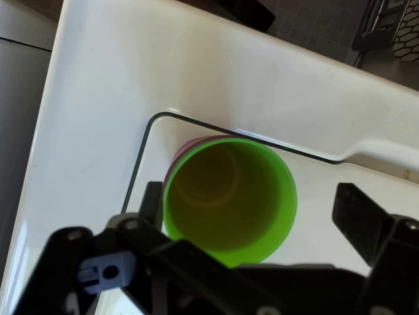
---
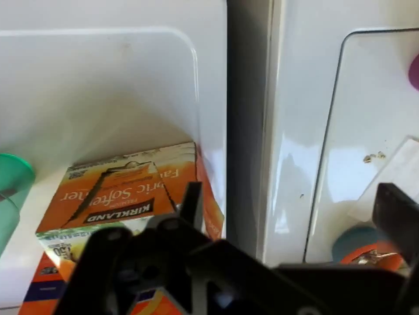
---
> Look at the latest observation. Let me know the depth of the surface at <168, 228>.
11.3 cm.
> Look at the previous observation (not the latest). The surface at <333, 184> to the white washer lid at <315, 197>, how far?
2.0 cm.
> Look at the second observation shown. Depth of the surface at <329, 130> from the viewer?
46.3 cm.
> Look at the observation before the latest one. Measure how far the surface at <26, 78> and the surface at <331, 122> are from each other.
32.5 cm.
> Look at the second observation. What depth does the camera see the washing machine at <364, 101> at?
44.1 cm.
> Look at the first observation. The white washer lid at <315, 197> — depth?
30.7 cm.
